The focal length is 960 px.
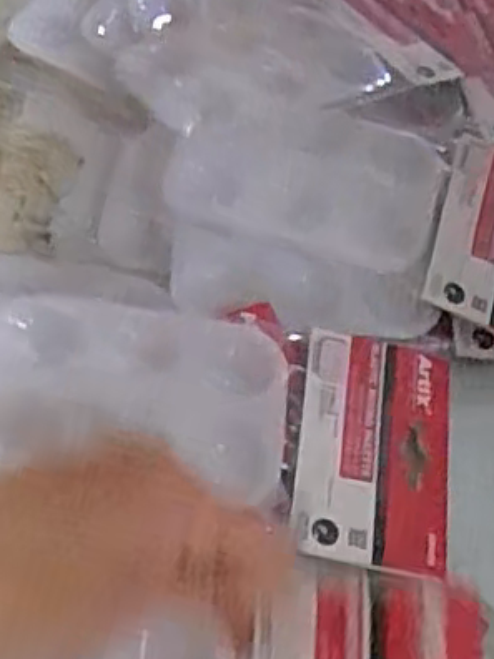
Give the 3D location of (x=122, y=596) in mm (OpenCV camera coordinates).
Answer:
(-35, 75, 267)

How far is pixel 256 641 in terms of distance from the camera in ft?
0.859

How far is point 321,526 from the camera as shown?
0.366m

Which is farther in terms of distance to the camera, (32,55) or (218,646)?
(32,55)

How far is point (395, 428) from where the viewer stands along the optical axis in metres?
0.397

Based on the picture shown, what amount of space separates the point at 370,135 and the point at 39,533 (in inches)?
10.48

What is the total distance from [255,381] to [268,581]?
0.134m

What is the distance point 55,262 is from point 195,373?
10.0cm

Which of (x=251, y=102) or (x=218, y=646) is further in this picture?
(x=251, y=102)

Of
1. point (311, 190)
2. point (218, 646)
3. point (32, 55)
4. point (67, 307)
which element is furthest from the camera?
point (32, 55)

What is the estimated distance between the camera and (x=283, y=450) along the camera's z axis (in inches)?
14.95

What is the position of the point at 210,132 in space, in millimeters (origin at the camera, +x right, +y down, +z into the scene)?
(-17, -91, 445)

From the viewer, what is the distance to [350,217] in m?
0.437

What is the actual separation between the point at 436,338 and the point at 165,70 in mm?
186

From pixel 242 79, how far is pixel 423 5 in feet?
0.468

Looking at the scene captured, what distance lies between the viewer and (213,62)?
46.7 cm

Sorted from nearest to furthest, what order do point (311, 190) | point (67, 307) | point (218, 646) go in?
point (218, 646)
point (67, 307)
point (311, 190)

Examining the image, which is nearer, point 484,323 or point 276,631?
point 276,631

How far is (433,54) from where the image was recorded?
501 mm

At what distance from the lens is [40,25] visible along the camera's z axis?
561 mm

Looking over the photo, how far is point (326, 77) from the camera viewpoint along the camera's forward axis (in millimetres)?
472

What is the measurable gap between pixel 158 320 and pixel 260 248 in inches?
2.53

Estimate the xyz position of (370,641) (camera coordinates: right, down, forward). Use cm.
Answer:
(3.4, 8.6, 26.1)
